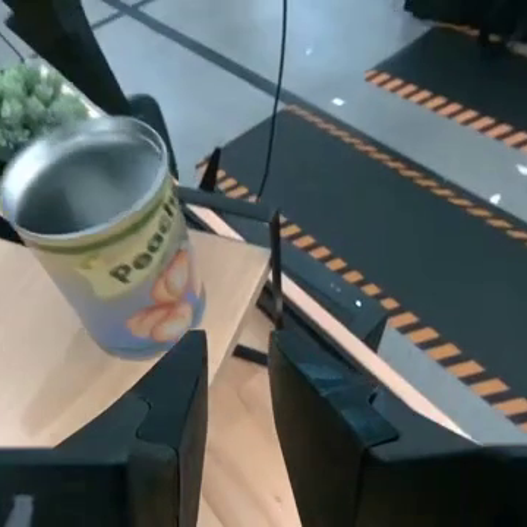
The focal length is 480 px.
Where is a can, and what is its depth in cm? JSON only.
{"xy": [117, 251], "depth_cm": 17.2}
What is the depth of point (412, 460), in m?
0.053
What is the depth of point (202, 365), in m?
0.087
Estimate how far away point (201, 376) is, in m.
0.082
